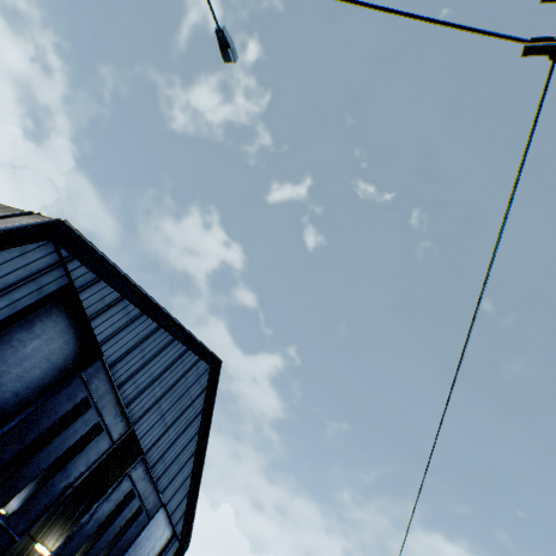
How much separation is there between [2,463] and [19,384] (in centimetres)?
257

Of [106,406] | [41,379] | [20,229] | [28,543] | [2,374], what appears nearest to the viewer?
[20,229]

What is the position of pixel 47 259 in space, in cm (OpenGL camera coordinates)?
(-752, 60, -1236)

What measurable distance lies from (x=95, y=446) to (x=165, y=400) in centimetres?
424

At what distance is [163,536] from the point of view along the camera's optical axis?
22249 mm

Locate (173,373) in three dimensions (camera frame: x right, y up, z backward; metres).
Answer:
(-5.42, -4.91, -19.45)

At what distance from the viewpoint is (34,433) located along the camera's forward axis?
13.1 metres

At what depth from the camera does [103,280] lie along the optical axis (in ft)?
47.2

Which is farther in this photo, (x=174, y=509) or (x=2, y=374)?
(x=174, y=509)

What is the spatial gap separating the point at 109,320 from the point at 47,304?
9.46 ft

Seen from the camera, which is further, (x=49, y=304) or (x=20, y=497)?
(x=20, y=497)

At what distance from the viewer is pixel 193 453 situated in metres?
23.0

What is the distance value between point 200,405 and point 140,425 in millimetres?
4754

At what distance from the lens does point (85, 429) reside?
1511 centimetres

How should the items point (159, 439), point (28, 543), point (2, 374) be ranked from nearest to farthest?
point (2, 374) → point (159, 439) → point (28, 543)

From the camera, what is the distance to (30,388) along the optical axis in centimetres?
1335

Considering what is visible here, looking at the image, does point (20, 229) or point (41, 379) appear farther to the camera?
point (41, 379)

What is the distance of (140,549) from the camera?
2053 centimetres

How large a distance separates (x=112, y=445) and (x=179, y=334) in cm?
572

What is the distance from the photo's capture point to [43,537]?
85.8ft

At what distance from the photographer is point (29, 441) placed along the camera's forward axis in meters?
13.0

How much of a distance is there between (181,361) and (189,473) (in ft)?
27.9

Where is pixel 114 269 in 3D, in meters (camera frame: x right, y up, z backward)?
(-6.27, 0.34, -14.55)
